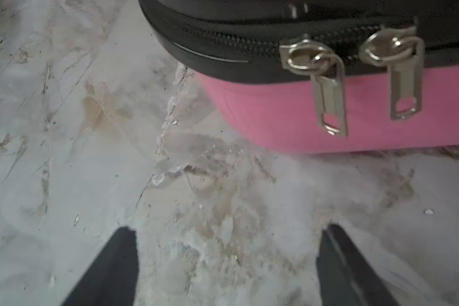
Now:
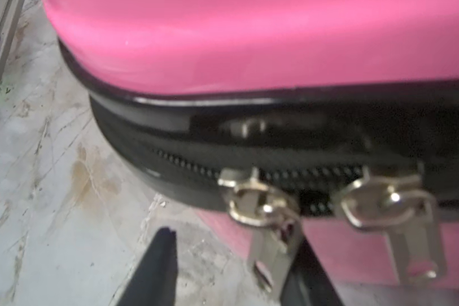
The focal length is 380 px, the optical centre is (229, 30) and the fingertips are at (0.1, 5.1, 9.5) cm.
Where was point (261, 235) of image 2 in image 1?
[314, 78]
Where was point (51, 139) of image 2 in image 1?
[56, 80]
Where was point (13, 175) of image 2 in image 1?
[23, 114]
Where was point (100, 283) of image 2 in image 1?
[126, 188]
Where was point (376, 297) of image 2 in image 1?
[358, 168]
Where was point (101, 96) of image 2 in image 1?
out of view
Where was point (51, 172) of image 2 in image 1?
[62, 107]
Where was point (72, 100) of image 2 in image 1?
[71, 44]
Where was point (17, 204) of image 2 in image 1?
[33, 137]
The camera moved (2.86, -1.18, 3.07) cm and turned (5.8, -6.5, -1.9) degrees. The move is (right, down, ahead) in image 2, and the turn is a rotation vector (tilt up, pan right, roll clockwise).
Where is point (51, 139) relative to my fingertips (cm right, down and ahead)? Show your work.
Same point in image 1: (56, 80)
Lens distortion: small
Without the rotation = (56, 80) rotated by (-5.8, 6.5, 1.9) degrees = (101, 112)
Shift in x = 101 - 51 = 50 px
Pixels from centre = 101 - 229 = -128 px
Depth = (focal length * move right - pixels from centre * move ahead) / shift = (380 * 2.86 - (-128) * 3.07) / 50 = (1086.8 - (-392.96)) / 50 = 1479.76 / 50 = 29.6 cm
Right of the camera: about -13.9 cm
Down from the camera: about 7.9 cm
From the fingertips = (right, down, depth) - fingertips = (-13.9, 7.9, 29.6) - (0.1, 5.1, 9.5) = (-14.0, 2.8, 20.1) cm
Would closing now pinch that exact spot? no
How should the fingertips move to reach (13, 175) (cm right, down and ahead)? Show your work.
Same point in image 1: (23, 114)
Lens distortion: small
Without the rotation = (23, 114) rotated by (-5.8, 6.5, 1.9) degrees = (68, 144)
Shift in x = 68 - 13 = 55 px
Pixels from centre = 68 - 229 = -161 px
Depth = (focal length * move right - pixels from centre * move ahead) / shift = (380 * 2.86 - (-161) * 3.07) / 55 = (1086.8 - (-494.27)) / 55 = 1581.07 / 55 = 28.7 cm
Right of the camera: about -16.3 cm
Down from the camera: about 10.3 cm
From the fingertips = (right, down, depth) - fingertips = (-16.3, 10.3, 28.7) - (0.1, 5.1, 9.5) = (-16.4, 5.2, 19.2) cm
Would closing now pinch that exact spot? no
